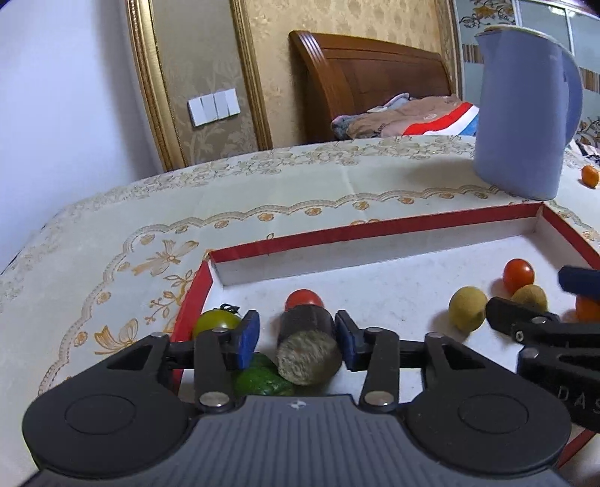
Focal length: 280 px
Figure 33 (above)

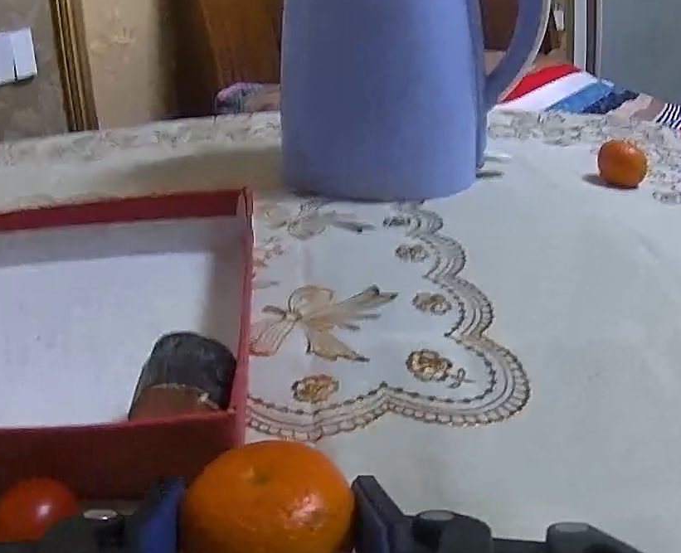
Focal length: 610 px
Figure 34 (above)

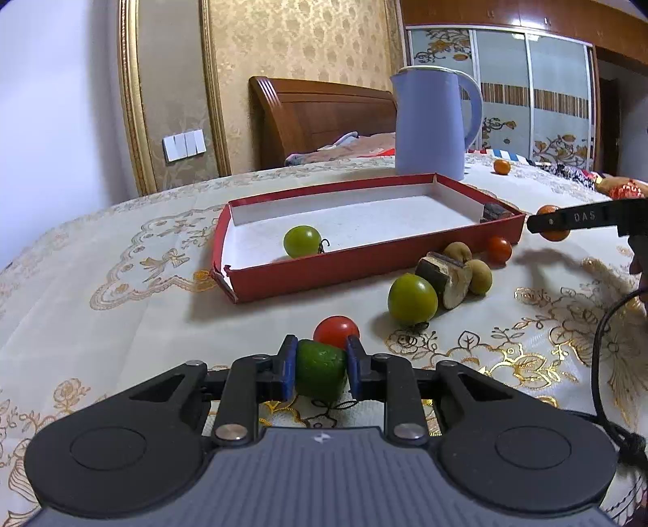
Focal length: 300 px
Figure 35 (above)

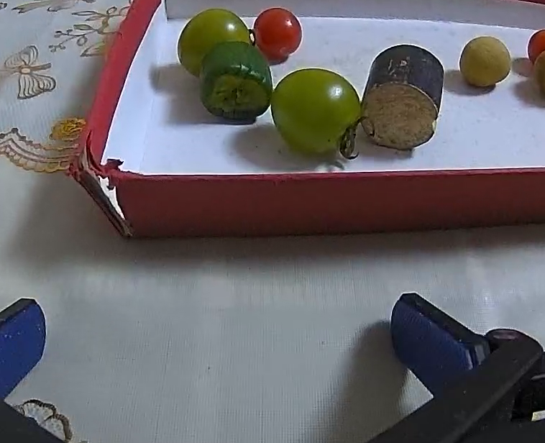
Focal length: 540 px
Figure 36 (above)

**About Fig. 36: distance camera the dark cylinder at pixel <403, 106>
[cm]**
20.6 centimetres

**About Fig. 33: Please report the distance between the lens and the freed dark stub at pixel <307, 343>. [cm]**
11.7 centimetres

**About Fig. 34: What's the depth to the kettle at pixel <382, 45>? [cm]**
38.7 centimetres

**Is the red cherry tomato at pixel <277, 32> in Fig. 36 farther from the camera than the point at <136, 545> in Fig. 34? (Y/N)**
Y

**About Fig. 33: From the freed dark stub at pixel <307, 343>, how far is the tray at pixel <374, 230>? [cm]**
11.4 centimetres

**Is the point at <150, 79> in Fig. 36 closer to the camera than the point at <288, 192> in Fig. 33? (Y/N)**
Y

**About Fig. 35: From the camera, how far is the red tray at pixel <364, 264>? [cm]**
24.6 centimetres

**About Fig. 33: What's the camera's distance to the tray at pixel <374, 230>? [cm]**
20.3 centimetres

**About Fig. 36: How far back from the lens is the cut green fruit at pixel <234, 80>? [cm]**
21.7 centimetres

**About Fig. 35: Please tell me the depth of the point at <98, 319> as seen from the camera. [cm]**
22.6 centimetres

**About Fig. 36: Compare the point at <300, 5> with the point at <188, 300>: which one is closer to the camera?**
the point at <188, 300>

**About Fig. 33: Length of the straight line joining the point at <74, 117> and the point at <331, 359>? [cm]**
89.9 centimetres

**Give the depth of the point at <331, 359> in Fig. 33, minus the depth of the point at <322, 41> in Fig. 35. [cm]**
-140.8 centimetres

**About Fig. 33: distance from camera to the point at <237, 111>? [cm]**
84.6 centimetres

